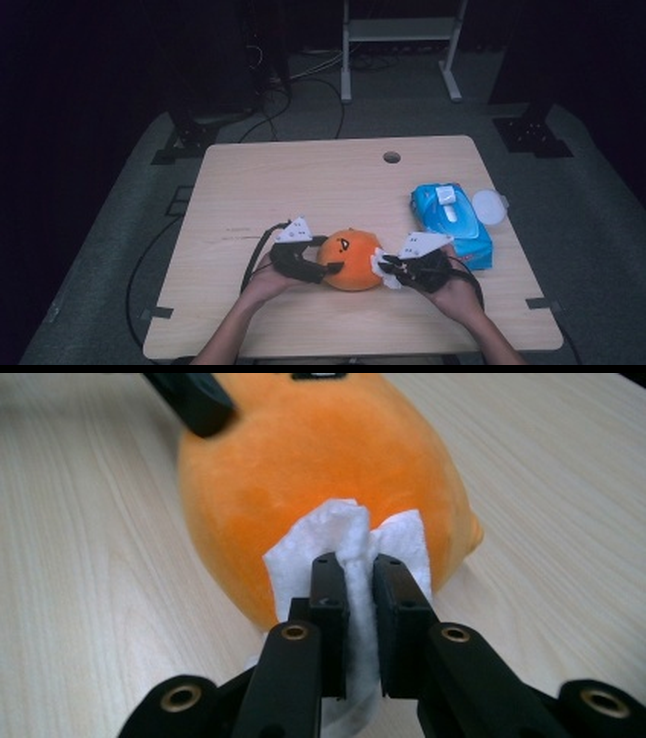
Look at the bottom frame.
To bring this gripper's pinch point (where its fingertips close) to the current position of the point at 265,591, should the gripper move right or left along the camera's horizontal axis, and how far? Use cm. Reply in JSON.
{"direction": "left", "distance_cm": 2.7}

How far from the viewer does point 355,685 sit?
0.085 meters

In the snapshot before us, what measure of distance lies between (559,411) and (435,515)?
1.022 ft

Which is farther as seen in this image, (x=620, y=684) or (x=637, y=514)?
(x=637, y=514)

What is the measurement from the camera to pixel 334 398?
10.4 cm

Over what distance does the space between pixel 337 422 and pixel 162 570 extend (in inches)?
5.22

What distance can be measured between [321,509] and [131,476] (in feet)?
0.576

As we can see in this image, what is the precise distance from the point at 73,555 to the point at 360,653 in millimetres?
179

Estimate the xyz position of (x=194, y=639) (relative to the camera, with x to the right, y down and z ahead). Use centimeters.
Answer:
(-6.4, 4.2, 16.4)

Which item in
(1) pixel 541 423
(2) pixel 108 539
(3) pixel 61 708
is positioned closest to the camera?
(3) pixel 61 708

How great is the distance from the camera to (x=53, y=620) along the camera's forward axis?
163 millimetres

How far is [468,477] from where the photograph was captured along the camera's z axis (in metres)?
0.252

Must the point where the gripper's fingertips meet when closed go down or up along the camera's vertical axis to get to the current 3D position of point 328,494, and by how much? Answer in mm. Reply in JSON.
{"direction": "up", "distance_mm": 26}

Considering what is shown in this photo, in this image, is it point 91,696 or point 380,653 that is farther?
point 91,696

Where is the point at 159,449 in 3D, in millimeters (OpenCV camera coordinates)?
(-116, -75, 233)

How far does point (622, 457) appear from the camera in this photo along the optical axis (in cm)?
28.8

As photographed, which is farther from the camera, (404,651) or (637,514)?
(637,514)

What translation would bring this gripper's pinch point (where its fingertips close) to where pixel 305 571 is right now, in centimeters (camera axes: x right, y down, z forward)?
(-1.4, -0.2, -1.4)

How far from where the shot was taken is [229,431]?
11.6cm

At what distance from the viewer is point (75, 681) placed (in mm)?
149

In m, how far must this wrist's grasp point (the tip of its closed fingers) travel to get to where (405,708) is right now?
0.086

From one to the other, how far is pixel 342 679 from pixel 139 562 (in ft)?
0.507

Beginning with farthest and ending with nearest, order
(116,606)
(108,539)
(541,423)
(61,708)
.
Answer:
(541,423) > (108,539) > (116,606) > (61,708)

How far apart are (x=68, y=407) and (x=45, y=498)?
0.093m

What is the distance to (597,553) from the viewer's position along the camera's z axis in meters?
0.223

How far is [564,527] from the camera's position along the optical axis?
234 mm

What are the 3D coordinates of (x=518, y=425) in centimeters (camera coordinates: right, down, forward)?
(17.8, -11.8, 29.8)
